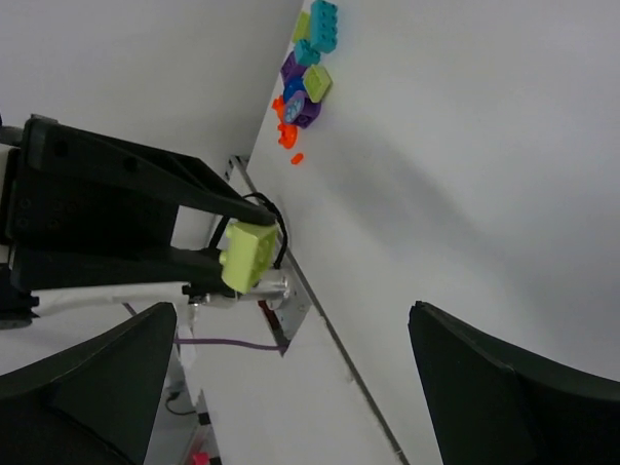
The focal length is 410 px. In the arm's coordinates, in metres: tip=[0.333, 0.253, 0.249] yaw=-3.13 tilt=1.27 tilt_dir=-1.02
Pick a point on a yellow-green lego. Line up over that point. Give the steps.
Yellow-green lego: at (246, 257)
Where the gripper would land: (605, 299)
Error right in the image ≈ -0.059 m
Error up in the image ≈ 0.025 m
Image right, in the arm's axes = (cos(yaw), sin(yaw)) = (cos(-3.13), sin(-3.13)) = (-1.000, -0.012)
Image up, in the arm's axes = (-sin(yaw), cos(yaw)) = (0.012, -1.000)
Move = error right × image right + error up × image up = -0.059 × (-1.000, -0.012) + 0.025 × (0.012, -1.000) = (0.059, -0.024) m
Goal = tip + move = (0.333, 0.253) + (0.059, -0.024) = (0.392, 0.229) m
Length of the move = √(0.059² + (-0.024)²) = 0.064 m
Lined up already (within 0.02 m)? 0.064 ≥ 0.02, so no
